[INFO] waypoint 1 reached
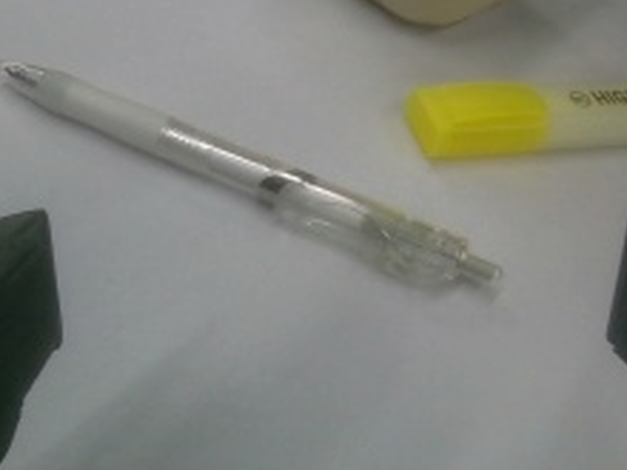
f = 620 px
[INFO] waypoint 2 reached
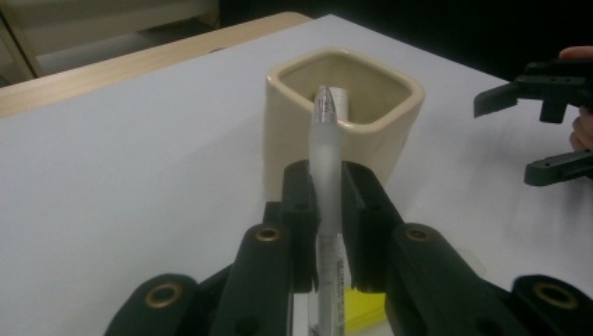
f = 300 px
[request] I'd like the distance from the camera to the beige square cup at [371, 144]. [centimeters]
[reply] I'd estimate 15.9 centimeters.
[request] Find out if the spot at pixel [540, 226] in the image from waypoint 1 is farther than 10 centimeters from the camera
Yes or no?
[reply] yes
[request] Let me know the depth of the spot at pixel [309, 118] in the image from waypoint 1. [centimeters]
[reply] I'd estimate 19.1 centimeters.
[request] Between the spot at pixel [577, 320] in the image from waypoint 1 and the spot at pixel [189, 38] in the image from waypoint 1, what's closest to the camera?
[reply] Should be the spot at pixel [577, 320] in the image from waypoint 1.
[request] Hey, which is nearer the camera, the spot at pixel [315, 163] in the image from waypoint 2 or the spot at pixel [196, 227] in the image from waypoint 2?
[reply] The spot at pixel [315, 163] in the image from waypoint 2, I think.
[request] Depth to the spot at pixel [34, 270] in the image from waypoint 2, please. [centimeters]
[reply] Estimated at 18.7 centimeters.
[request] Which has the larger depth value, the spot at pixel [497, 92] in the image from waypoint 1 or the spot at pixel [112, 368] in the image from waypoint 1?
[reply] I'd go with the spot at pixel [497, 92] in the image from waypoint 1.
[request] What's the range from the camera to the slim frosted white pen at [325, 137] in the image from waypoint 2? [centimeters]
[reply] Estimated at 9.1 centimeters.
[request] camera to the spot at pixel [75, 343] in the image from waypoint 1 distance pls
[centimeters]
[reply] Roughly 13.0 centimeters.
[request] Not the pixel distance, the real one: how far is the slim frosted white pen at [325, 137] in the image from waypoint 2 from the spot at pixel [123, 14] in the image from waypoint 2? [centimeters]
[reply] Straight line: 161.1 centimeters.
